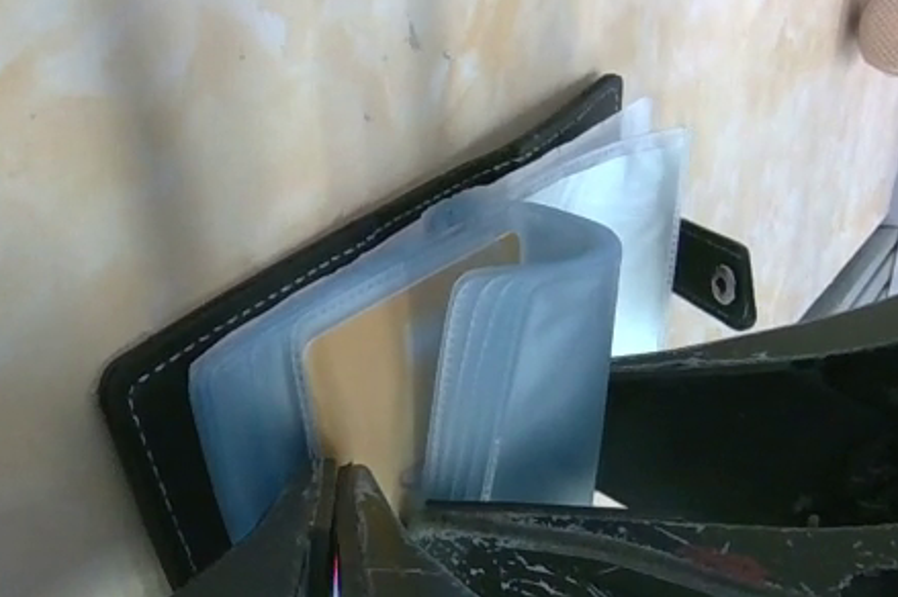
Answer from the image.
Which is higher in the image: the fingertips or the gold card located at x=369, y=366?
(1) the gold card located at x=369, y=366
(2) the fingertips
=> 1
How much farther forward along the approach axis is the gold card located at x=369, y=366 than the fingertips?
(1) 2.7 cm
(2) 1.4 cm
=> 2
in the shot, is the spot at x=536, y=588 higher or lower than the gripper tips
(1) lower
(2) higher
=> 1
